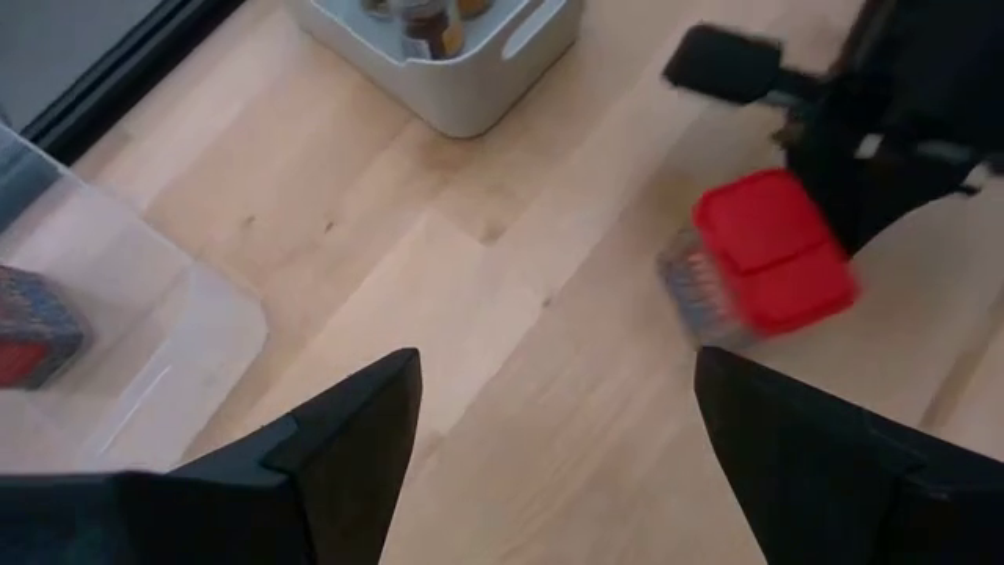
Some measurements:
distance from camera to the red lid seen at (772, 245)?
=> approx. 207 mm
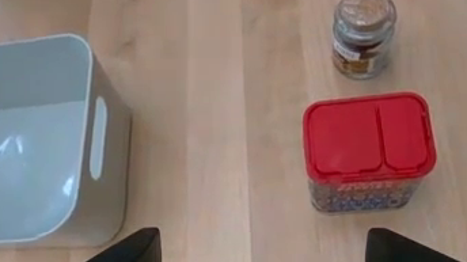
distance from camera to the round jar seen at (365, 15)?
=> approx. 277 mm
